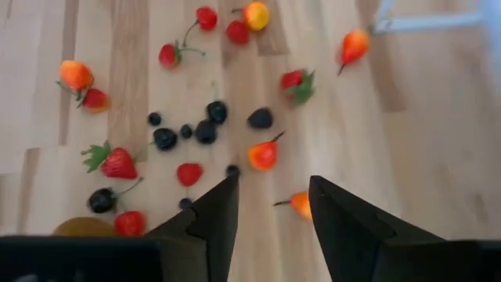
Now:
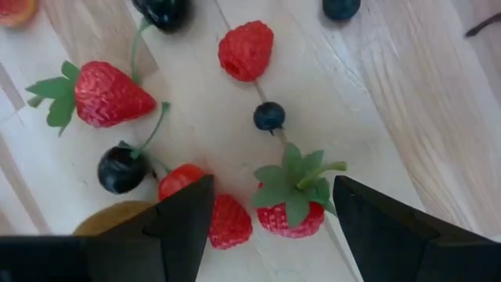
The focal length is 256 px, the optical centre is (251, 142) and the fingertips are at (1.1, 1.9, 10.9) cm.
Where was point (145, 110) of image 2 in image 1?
[131, 177]
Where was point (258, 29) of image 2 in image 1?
[197, 168]
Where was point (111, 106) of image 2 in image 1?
[117, 170]
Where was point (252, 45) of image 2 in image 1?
[192, 173]
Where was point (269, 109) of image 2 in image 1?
[187, 201]
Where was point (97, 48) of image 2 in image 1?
[123, 139]
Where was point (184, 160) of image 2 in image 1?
[136, 208]
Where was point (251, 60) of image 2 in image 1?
[188, 178]
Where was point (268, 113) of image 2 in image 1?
[185, 203]
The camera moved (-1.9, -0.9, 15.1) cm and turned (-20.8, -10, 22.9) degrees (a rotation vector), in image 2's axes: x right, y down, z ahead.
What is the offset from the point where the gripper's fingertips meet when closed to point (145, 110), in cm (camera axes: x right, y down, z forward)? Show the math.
Match in image 1: (131, 177)
Lens distortion: too large to triangulate
Depth: about 13.2 cm
Right of the camera = (x - centre x) * depth / focal length = (145 - 251) * 13.2 / 256 = -5.5 cm
Down from the camera = (y - centre y) * depth / focal length = (110 - 142) * 13.2 / 256 = -1.6 cm
From the fingertips = (right, down, depth) - fingertips = (-5.5, -1.6, 13.2) - (1.1, 1.9, 10.9) = (-6.6, -3.5, 2.3) cm
Would the fingertips close on that exact spot? no
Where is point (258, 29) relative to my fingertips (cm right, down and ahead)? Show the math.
Match in image 1: (197, 168)
Lens distortion: small
Corrected for the turn = (197, 168) rotated by (20.8, 10, -22.9) degrees = (237, 86)
Parallax in y = 86 - 29 = 57 px
Pixels from centre = 86 - 142 = -56 px
Depth = (focal length * move down - pixels from centre * move ahead) / parallax = (256 * (-0.9) - (-56) * 15.1) / 57 = (-230.4 - (-845.6)) / 57 = 615.2 / 57 = 10.8 cm
Right of the camera = (x - centre x) * depth / focal length = (258 - 251) * 10.8 / 256 = 0.3 cm
Down from the camera = (y - centre y) * depth / focal length = (29 - 142) * 10.8 / 256 = -4.8 cm
From the fingertips = (right, down, depth) - fingertips = (0.3, -4.8, 10.8) - (1.1, 1.9, 10.9) = (-0.8, -6.7, -0.1) cm
Would the fingertips close on that exact spot? no
